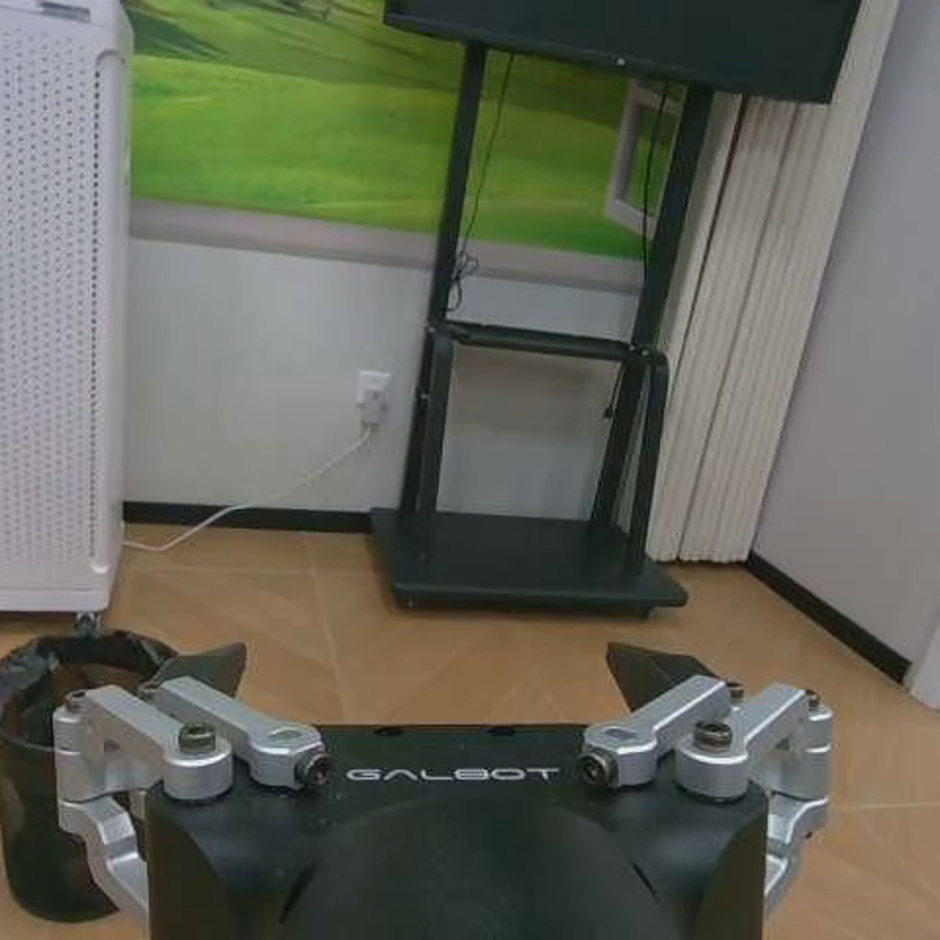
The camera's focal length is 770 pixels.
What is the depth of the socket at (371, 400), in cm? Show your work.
True size: about 13.5 cm
Edges: (368, 426), (375, 371)
Size in pixels = sqrt((375 - 368)^2 + (426 - 371)^2) = 55 px
Distance from the camera = focal length * true size / size in pixels = 770 * 13.5 / 55 = 189.0 cm
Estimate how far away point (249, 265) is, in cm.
176.6
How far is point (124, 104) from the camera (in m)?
1.197
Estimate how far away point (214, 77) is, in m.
1.617
